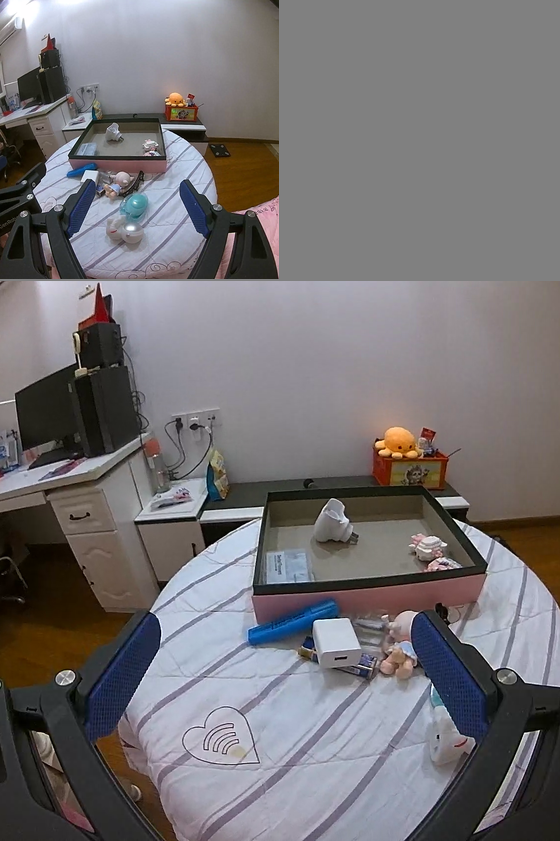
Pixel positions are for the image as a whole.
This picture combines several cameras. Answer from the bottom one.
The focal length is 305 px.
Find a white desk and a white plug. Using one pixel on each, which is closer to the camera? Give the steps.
White desk: pixel (59, 490), depth ~ 96.7 cm
White plug: pixel (333, 523), depth ~ 43.8 cm
Compare the depths: 43.8 < 96.7
Closer to the camera: white plug
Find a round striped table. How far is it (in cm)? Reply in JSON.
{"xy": [290, 718], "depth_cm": 23.4}
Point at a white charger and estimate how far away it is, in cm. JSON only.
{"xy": [336, 644], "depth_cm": 26.7}
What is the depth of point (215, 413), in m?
1.364
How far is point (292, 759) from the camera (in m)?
0.197
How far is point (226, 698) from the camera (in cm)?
25.5
